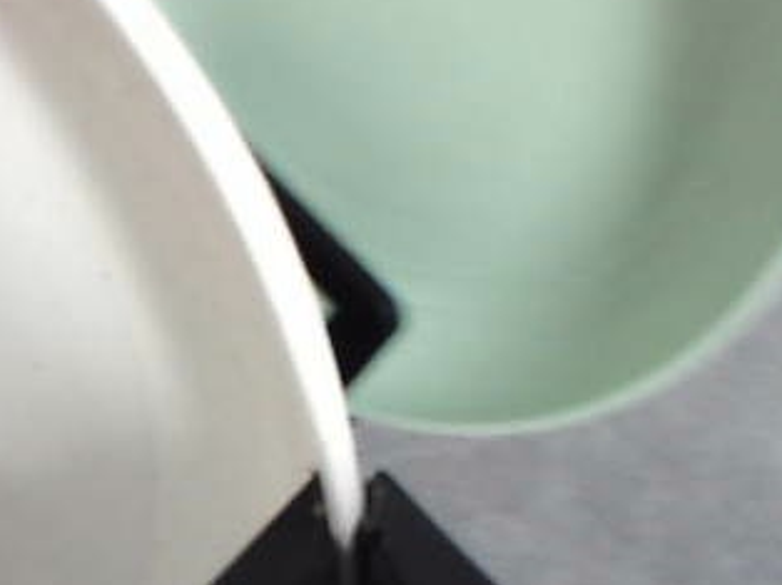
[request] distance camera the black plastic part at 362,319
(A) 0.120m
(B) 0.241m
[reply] B
